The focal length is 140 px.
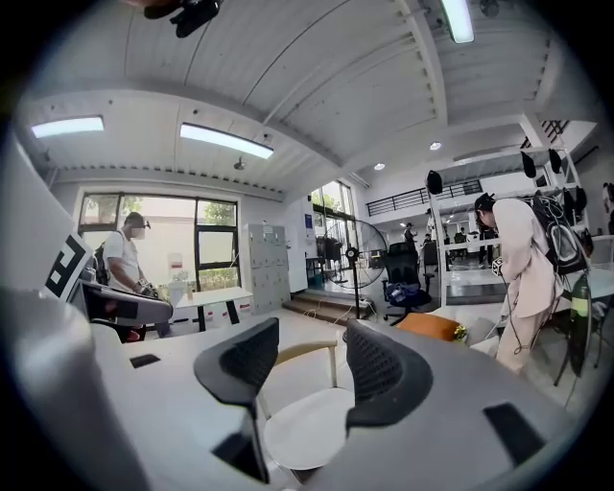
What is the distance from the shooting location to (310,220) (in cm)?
484.9

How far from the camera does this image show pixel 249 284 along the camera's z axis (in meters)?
2.873

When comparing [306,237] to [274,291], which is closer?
[274,291]

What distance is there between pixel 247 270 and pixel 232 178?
2.111m

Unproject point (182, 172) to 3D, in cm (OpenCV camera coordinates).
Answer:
(-260.2, -147.8, 220.8)

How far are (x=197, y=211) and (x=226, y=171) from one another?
115.1 centimetres

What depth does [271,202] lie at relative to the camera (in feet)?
12.595

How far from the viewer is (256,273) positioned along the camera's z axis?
291.5 centimetres

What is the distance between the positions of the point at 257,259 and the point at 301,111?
272.4 cm

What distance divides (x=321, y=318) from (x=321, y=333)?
0.433 metres

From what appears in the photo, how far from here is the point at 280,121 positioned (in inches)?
65.82

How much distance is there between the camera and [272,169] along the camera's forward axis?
2838 millimetres

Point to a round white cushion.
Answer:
(307,430)

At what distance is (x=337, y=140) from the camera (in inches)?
85.27

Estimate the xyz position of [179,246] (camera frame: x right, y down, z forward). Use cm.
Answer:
(-277.2, 5.3, 247.5)

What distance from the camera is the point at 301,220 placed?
14.950 ft

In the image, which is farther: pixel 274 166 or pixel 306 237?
pixel 306 237

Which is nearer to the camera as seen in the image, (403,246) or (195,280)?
(403,246)
